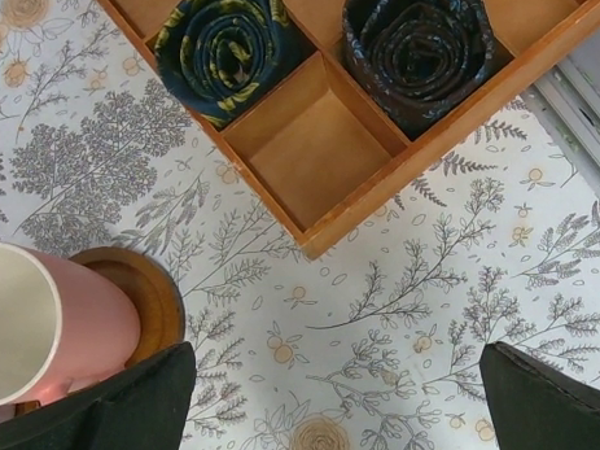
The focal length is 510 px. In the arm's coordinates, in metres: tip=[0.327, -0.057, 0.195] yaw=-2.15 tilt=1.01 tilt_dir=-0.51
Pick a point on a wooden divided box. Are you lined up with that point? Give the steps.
Wooden divided box: pixel (316, 149)
Going straight down, the gripper lands at: (373, 359)
Error right in the picture ≈ -0.038 m
Error up in the picture ≈ 0.144 m
Picture right, in the arm's axes = (cos(yaw), sin(yaw)) = (cos(-2.15), sin(-2.15)) = (-0.547, -0.837)
Picture up, in the arm's axes = (-sin(yaw), cos(yaw)) = (0.837, -0.547)
Move = error right × picture right + error up × picture up = -0.038 × (-0.547, -0.837) + 0.144 × (0.837, -0.547) = (0.141, -0.047) m
Goal = tip + move = (0.327, -0.057) + (0.141, -0.047) = (0.468, -0.104) m
Distance to move = √(0.141² + (-0.047)²) = 0.149 m
Lined up (within 0.02 m)? 0.149 ≥ 0.02, so no
